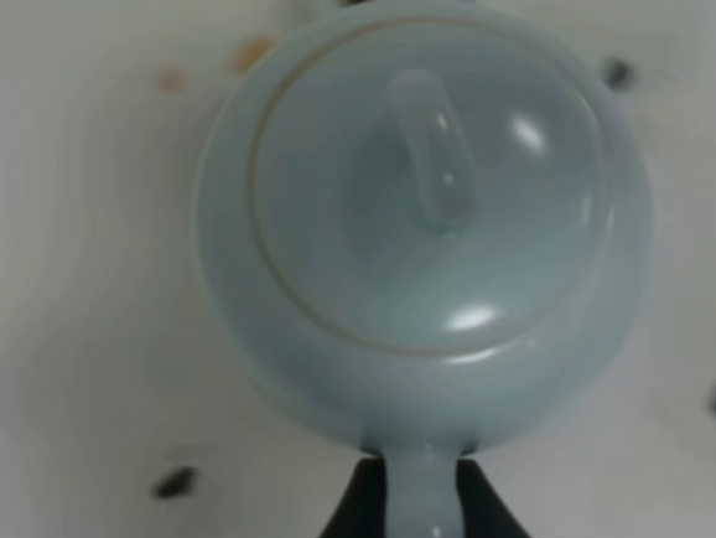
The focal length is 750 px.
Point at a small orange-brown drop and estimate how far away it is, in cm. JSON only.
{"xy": [254, 48], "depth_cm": 25.7}
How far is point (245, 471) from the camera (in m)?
0.235
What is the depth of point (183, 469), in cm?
24.0
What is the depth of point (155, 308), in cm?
24.9
